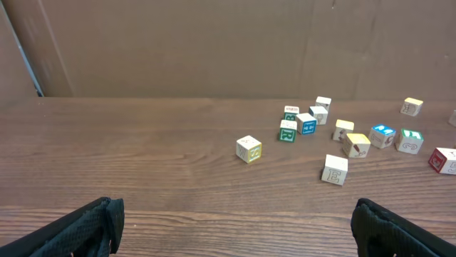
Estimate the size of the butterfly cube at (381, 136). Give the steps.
Actual span ≈ 4.2 cm
Opposite edges: (370, 132), (393, 141)
Apparent span = √((393 − 370)² + (141 − 132)²) = 25 px
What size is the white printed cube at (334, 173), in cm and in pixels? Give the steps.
Actual span ≈ 3.9 cm
Opposite edges: (332, 183), (338, 157)
Apparent span = √((338 − 332)² + (183 − 157)²) = 27 px
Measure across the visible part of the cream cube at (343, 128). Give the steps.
Actual span ≈ 3.8 cm
Opposite edges: (340, 141), (346, 121)
Apparent span = √((346 − 340)² + (141 − 121)²) = 21 px
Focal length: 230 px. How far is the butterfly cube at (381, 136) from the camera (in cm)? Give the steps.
Depth = focal length × actual span ÷ apparent span = 230 × 4.2 ÷ 25 = 38.6 cm
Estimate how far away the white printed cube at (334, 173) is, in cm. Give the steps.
Depth = focal length × actual span ÷ apparent span = 230 × 3.9 ÷ 27 = 33.2 cm
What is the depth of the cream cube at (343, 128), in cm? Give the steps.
Depth = focal length × actual span ÷ apparent span = 230 × 3.8 ÷ 21 = 41.6 cm
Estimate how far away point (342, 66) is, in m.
0.579
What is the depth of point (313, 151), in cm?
41.3
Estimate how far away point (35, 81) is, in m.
0.692
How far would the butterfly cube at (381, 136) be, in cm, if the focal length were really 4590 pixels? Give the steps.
Depth = focal length × actual span ÷ apparent span = 4590 × 4.2 ÷ 25 = 771.1 cm
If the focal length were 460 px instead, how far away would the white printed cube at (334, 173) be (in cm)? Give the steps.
Depth = focal length × actual span ÷ apparent span = 460 × 3.9 ÷ 27 = 66.4 cm
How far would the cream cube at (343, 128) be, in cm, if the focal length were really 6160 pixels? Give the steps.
Depth = focal length × actual span ÷ apparent span = 6160 × 3.8 ÷ 21 = 1114.7 cm
